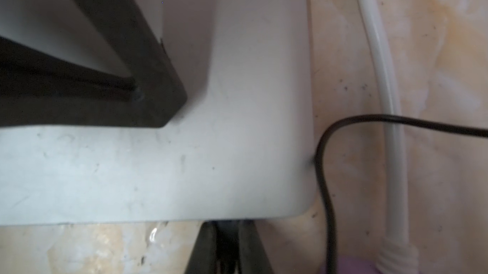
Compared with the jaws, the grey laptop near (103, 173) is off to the left.
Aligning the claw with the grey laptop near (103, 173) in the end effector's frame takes 47 millimetres to the left and 26 millimetres up.
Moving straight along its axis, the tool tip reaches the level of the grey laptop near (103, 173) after 8 millimetres.
